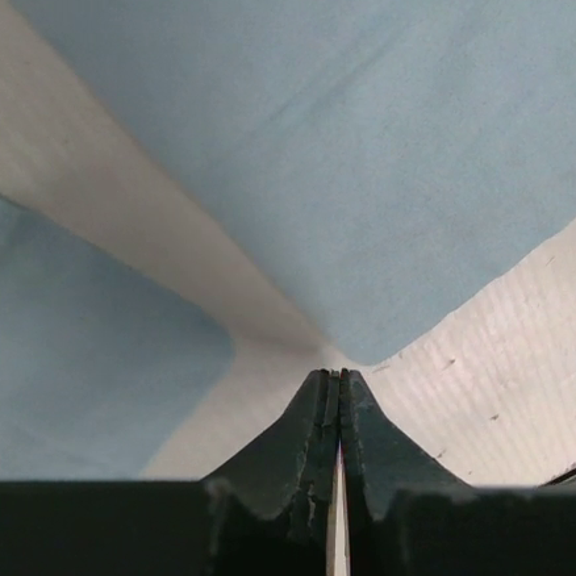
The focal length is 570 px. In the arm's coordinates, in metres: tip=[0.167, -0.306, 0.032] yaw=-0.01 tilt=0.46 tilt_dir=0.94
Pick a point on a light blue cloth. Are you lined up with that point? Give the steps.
Light blue cloth: pixel (393, 129)
Spot straight below the gripper: (327, 353)
Gap right in the image ≈ 0.017 m
Gap up in the image ≈ 0.061 m
Image right, in the arm's axes = (cos(yaw), sin(yaw)) = (cos(-0.01), sin(-0.01)) = (1.000, -0.010)
Image up, in the arm's axes = (-sin(yaw), cos(yaw)) = (0.010, 1.000)
Move = gap right · image right + gap up · image up = 0.017 · (1.000, -0.010) + 0.061 · (0.010, 1.000) = (0.018, 0.061) m
Goal = tip + move = (0.167, -0.306) + (0.018, 0.061) = (0.185, -0.245) m
Length of the move = √(0.018² + 0.061²) = 0.064 m
Lined up (within 0.02 m)? 0.064 ≥ 0.02, so no
